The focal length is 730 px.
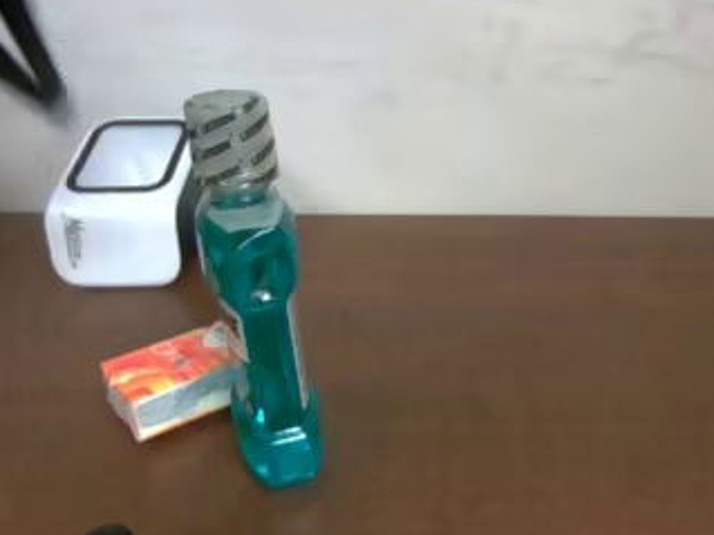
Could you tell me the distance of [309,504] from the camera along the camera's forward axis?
338mm

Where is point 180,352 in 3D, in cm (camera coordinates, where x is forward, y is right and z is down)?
(41.0, -9.2, 4.6)

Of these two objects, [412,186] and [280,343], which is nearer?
[280,343]

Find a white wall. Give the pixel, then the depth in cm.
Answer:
(632,57), 54.2 cm

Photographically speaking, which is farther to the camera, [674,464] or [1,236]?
[1,236]

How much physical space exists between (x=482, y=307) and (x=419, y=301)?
4.3 centimetres

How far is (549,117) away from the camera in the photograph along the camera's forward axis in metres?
0.58

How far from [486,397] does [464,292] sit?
124 mm

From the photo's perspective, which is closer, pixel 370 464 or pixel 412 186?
pixel 370 464

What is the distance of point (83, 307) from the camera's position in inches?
20.93

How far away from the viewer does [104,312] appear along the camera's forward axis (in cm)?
52.2

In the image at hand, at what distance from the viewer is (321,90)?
0.61 meters

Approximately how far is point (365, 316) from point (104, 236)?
0.623 ft

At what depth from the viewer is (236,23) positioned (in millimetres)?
596

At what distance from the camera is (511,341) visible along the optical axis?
443 mm

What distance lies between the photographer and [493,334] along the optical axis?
0.45m

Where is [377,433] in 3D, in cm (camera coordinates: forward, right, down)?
(37.7, 1.1, 8.6)

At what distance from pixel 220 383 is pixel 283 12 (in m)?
0.32
